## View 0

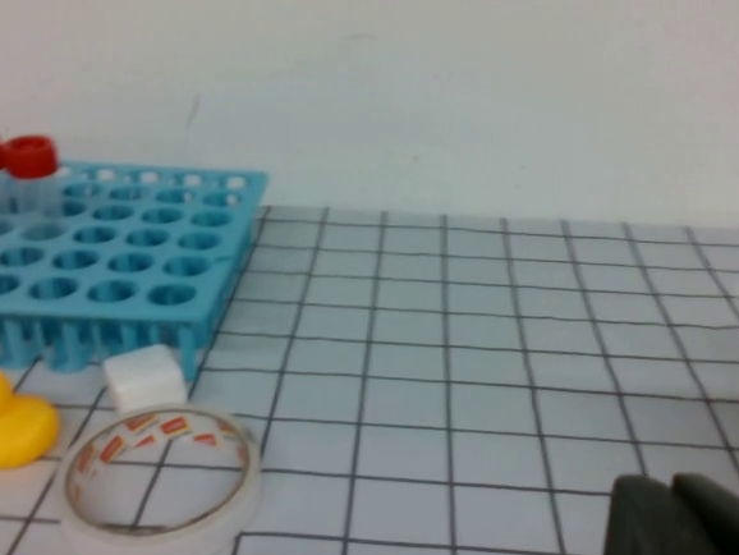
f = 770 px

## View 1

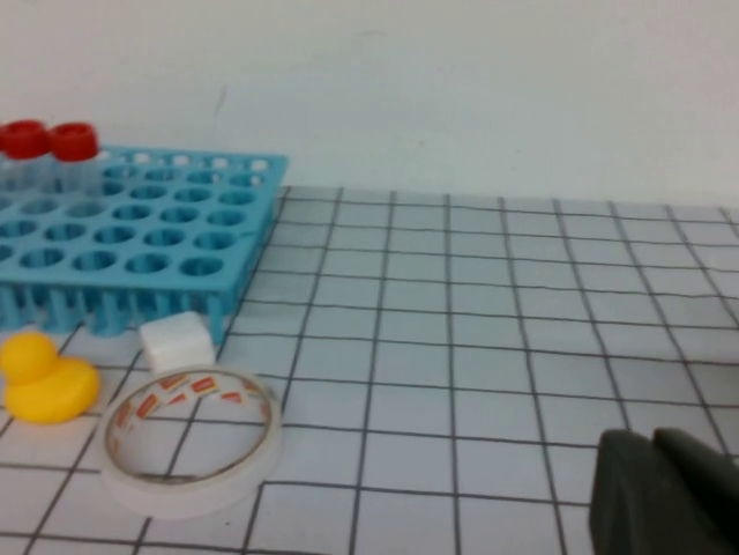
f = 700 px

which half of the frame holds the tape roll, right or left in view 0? left
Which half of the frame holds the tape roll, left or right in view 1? left
